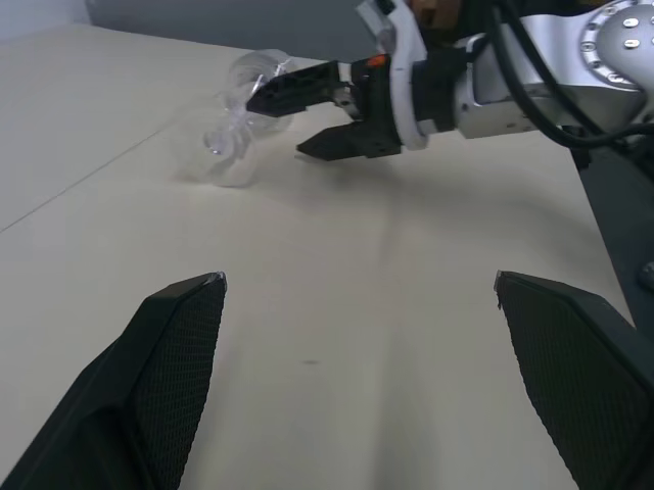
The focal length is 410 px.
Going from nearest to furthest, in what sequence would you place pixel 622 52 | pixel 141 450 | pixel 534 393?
pixel 141 450
pixel 534 393
pixel 622 52

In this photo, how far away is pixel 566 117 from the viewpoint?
0.754 feet

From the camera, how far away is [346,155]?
313mm

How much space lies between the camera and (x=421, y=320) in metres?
0.229

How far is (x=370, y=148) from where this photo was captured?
11.66 inches

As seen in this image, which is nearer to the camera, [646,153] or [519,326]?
[519,326]

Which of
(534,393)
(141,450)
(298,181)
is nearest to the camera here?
(141,450)

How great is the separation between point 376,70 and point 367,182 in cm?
9.5

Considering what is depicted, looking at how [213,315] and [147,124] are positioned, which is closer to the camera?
[213,315]

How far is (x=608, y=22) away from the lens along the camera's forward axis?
0.218 metres

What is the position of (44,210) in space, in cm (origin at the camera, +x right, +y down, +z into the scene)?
(-20.2, -2.6, 28.4)

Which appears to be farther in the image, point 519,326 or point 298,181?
point 298,181

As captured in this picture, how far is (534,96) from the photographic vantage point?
0.743ft

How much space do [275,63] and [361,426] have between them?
29.3 centimetres

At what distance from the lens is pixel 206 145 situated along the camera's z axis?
1.056ft

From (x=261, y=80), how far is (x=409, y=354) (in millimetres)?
250

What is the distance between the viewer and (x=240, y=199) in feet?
1.003

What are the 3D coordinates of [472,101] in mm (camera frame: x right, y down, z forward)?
(88, -88, 241)

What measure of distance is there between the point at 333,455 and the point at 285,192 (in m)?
0.201

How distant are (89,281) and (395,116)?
0.705 feet

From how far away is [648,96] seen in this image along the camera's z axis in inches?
8.36

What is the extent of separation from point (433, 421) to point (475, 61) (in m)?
0.202

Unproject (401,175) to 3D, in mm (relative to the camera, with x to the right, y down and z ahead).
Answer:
(63, -61, 346)
